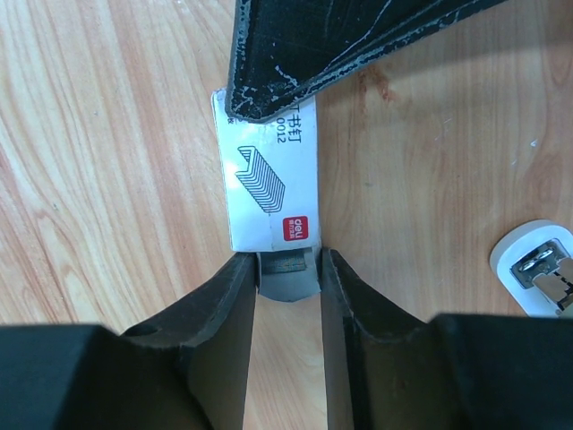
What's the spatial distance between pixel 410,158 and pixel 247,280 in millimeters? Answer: 72 mm
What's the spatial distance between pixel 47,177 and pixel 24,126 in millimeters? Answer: 19 mm
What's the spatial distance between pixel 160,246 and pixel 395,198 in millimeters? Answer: 92 mm
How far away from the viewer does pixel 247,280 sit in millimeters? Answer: 121 mm
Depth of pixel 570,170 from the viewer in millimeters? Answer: 138 mm
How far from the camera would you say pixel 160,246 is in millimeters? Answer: 151 mm
